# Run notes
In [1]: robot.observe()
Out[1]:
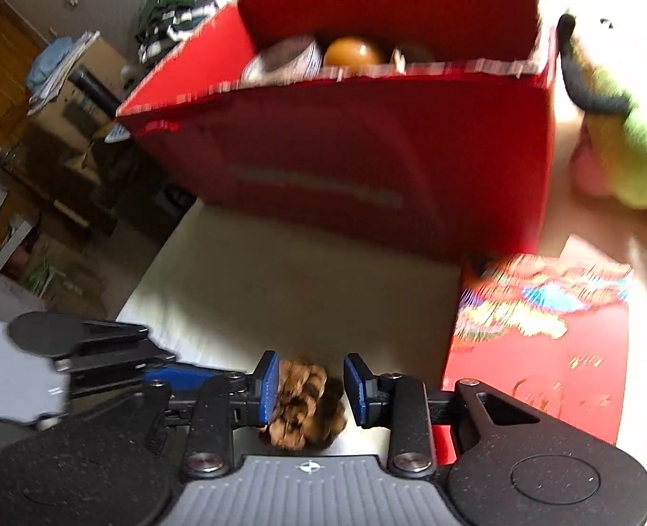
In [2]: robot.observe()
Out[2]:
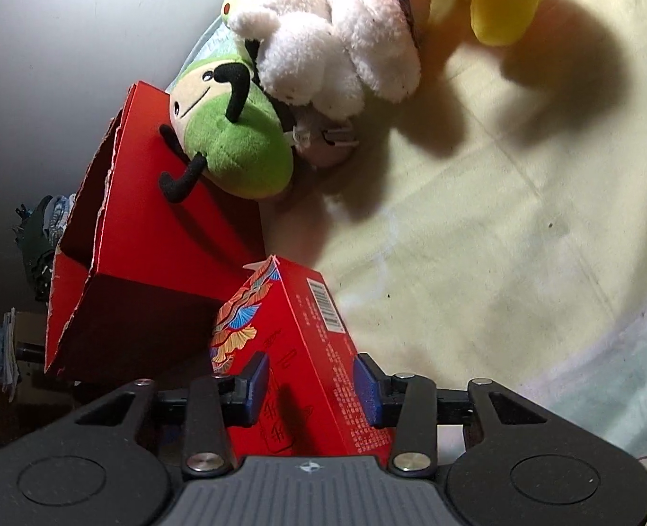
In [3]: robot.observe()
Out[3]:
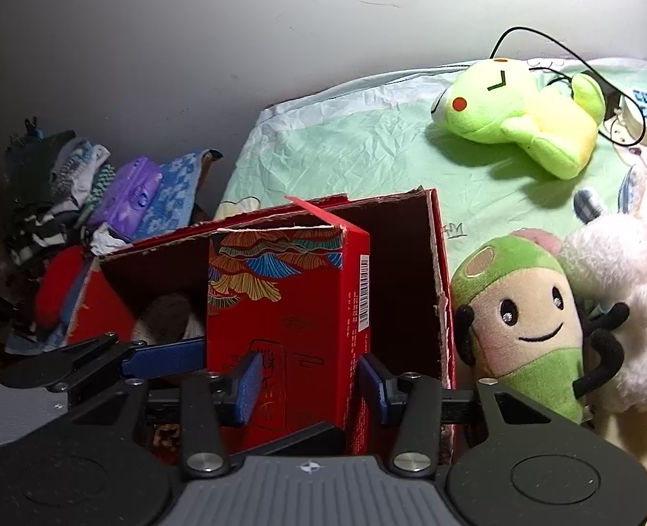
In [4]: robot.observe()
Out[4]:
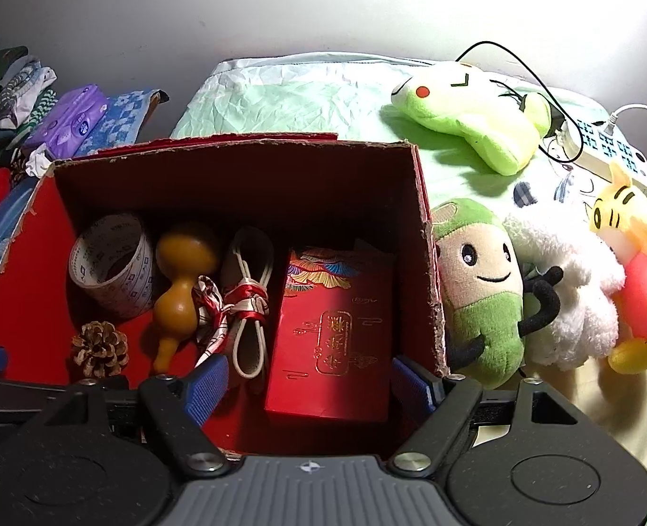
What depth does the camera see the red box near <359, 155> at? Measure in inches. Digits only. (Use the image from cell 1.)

5.9

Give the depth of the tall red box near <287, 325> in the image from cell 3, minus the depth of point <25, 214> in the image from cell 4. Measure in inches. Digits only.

-2.4

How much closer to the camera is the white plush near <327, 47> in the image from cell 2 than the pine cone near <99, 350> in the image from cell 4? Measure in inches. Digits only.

2.7

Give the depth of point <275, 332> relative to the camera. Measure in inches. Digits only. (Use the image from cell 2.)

6.3

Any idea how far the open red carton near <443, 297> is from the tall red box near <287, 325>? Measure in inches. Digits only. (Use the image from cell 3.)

2.7

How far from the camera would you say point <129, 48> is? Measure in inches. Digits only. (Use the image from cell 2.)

21.7

